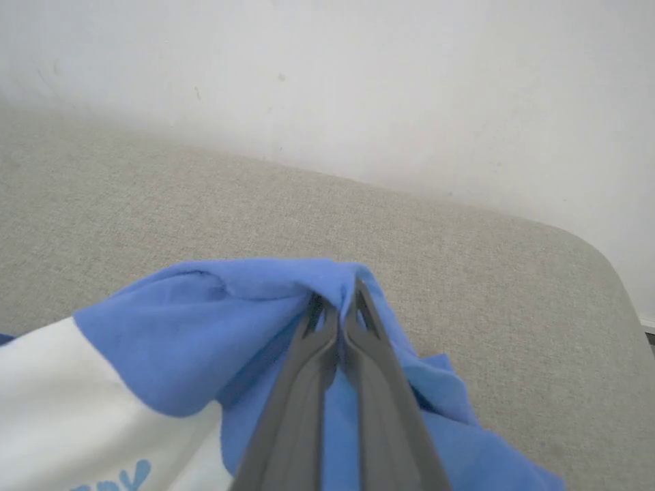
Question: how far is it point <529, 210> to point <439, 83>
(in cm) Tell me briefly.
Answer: About 25.5 centimetres.

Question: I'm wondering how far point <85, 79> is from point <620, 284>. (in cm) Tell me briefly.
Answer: I get 78.4 centimetres.

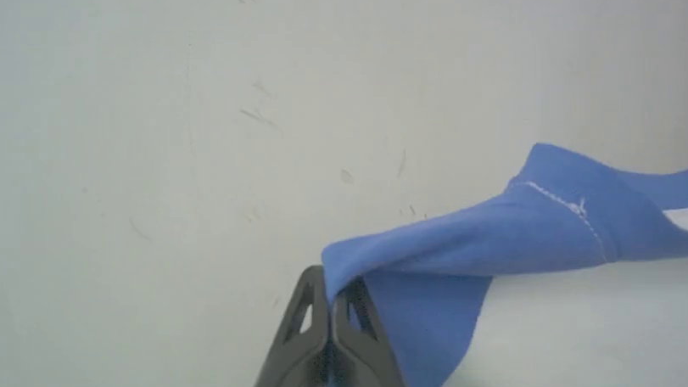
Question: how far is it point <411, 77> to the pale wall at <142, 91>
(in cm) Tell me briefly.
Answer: About 23.7 centimetres.

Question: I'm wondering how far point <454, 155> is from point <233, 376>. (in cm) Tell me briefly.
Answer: I get 34.2 centimetres.

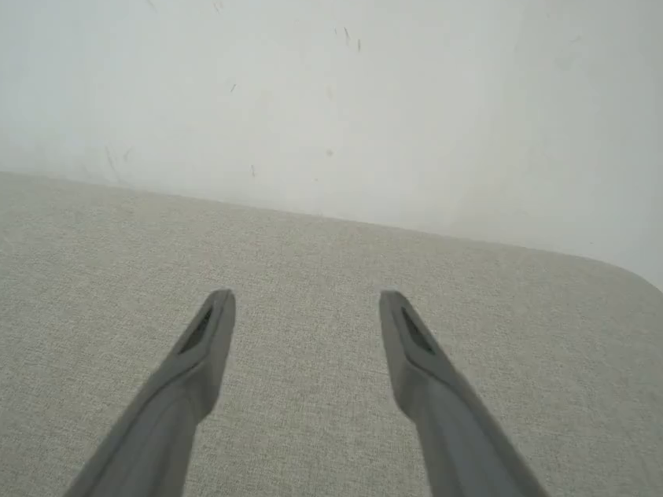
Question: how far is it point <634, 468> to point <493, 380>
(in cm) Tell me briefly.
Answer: About 10.0 centimetres.

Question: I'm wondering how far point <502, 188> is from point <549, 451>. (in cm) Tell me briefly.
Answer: I get 43.5 centimetres.

